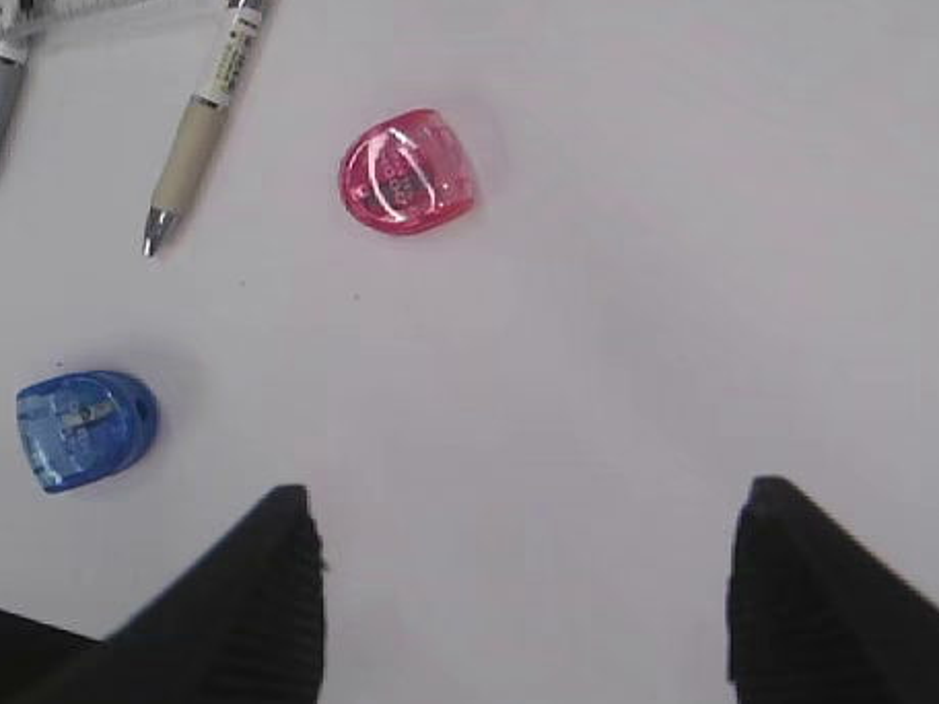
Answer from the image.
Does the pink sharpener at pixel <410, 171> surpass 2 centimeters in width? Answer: yes
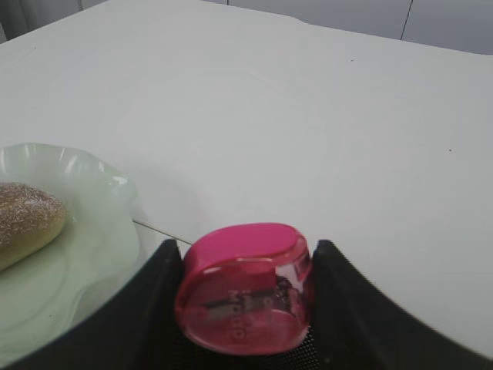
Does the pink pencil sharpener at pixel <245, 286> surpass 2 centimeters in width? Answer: yes
